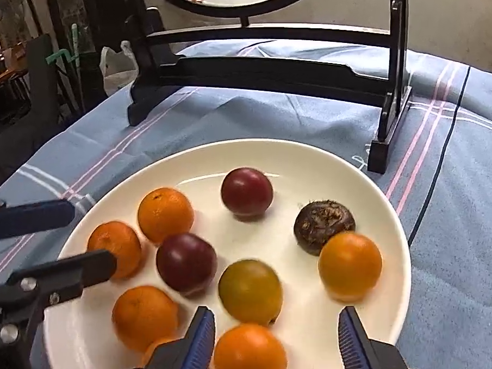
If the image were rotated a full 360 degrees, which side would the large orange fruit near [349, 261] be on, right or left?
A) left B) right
B

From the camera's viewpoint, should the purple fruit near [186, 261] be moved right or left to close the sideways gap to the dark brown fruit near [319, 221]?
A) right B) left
A

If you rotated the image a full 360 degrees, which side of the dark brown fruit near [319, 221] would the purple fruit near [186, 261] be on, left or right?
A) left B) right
A

